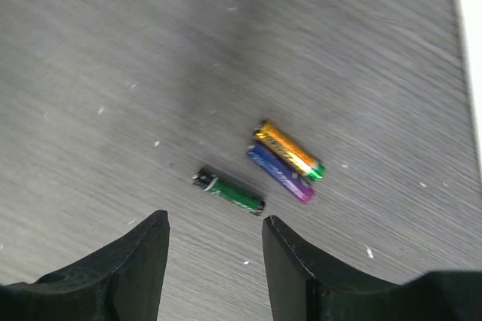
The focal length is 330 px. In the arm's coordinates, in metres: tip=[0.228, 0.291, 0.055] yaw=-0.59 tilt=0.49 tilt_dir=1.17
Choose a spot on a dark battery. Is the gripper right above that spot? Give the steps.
Dark battery: at (207, 180)
Where the gripper would land: (222, 188)
Offset right in the image ≈ -0.009 m
Offset up in the image ≈ 0.004 m
Image right, in the arm's axes = (cos(yaw), sin(yaw)) = (cos(-0.59), sin(-0.59)) = (0.831, -0.556)
Image up, in the arm's axes = (-sin(yaw), cos(yaw)) = (0.556, 0.831)
Move = offset right × image right + offset up × image up = -0.009 × (0.831, -0.556) + 0.004 × (0.556, 0.831) = (-0.005, 0.008) m
Goal = tip + move = (0.228, 0.291) + (-0.005, 0.008) = (0.223, 0.299) m
Distance to move = √((-0.005)² + 0.008²) = 0.009 m
Lined up (within 0.02 m)? 0.009 < 0.02, so yes
